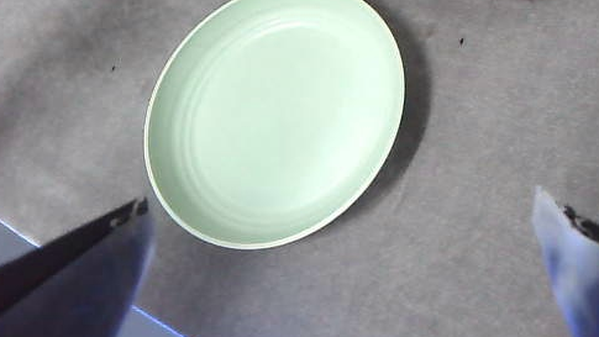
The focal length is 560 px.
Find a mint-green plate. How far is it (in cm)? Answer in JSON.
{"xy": [276, 114], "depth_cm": 40.8}
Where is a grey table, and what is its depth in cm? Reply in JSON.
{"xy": [562, 132], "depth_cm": 34.1}
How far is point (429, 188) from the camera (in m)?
0.356
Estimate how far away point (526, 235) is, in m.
0.327
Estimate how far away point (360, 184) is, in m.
0.346
